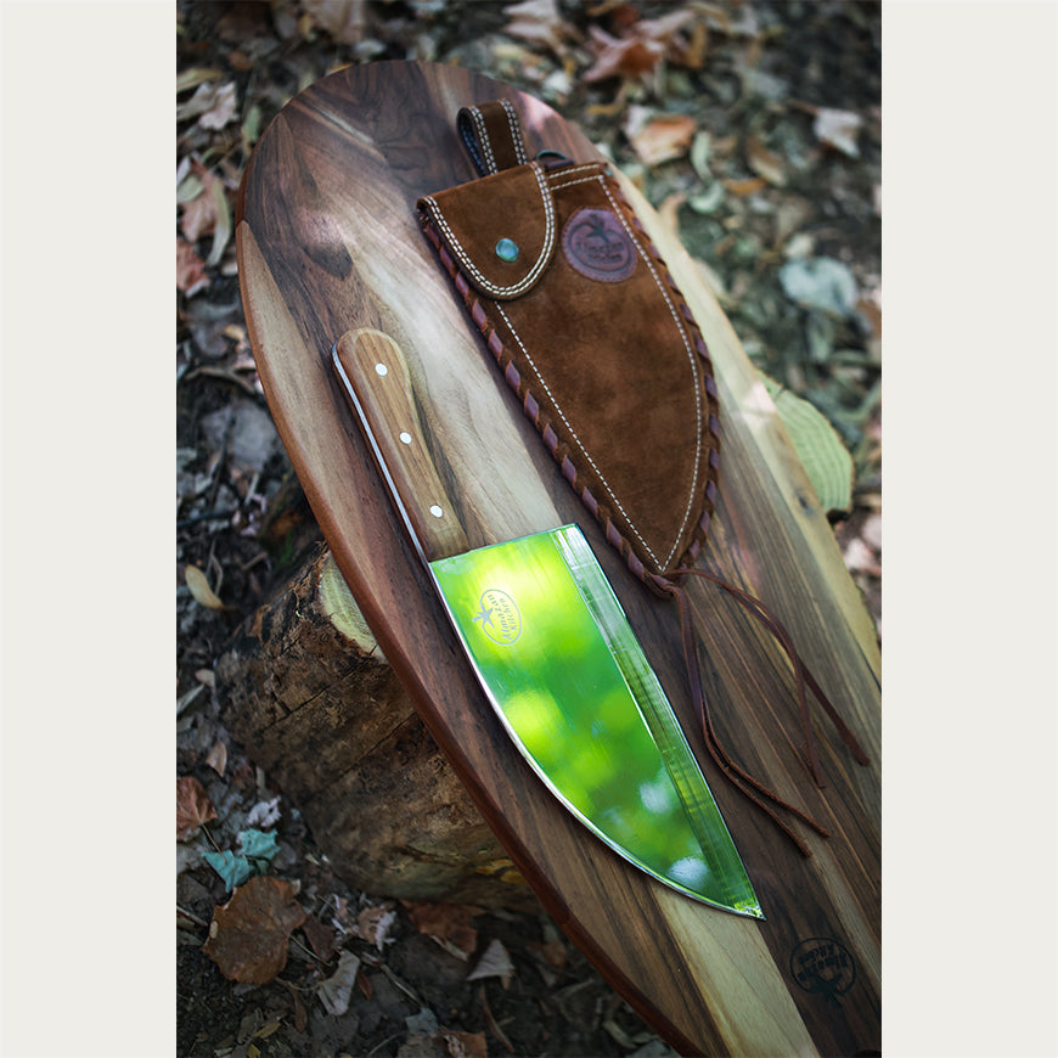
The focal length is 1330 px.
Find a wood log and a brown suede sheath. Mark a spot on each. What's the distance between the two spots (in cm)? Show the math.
Wood log: pixel (358, 749), depth ≈ 68.6 cm
Brown suede sheath: pixel (606, 375), depth ≈ 68.2 cm
Gap across the image ≈ 23.1 cm
Depth gap = 68.6 − 68.2 = 0.4 cm
Total distance = √(gap across the image² + depth gap²) = √(23.1² + 0.4²) = 23.1 cm
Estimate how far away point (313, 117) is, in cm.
70.5
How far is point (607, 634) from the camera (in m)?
0.615
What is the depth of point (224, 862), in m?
0.727
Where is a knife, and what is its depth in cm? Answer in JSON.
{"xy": [551, 654], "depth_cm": 59.3}
